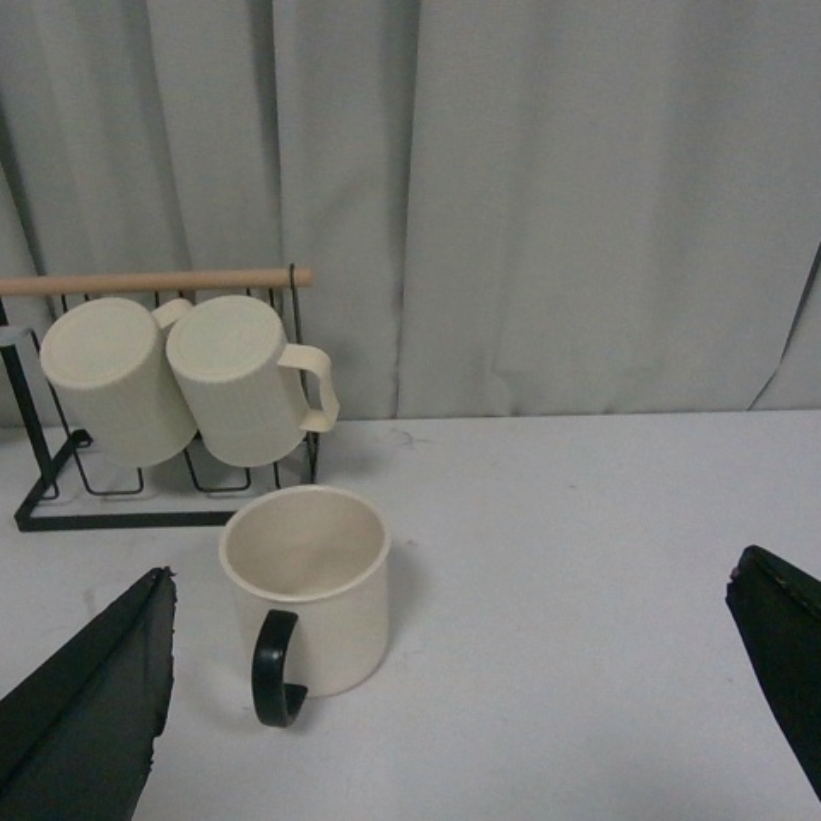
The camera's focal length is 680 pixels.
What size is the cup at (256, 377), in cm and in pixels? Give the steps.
Actual size ~ 11.8 cm
Edges: (221, 298), (289, 453)
Size in the image = sqrt((289 - 221)**2 + (453 - 298)**2) = 169 px
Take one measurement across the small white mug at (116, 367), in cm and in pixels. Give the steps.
Actual size ~ 11.6 cm
Edges: (113, 297), (121, 461)
Size in the image = sqrt((121 - 113)**2 + (461 - 297)**2) = 164 px
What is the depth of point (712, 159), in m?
0.486
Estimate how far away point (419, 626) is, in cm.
42.8
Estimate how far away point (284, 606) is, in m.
0.342
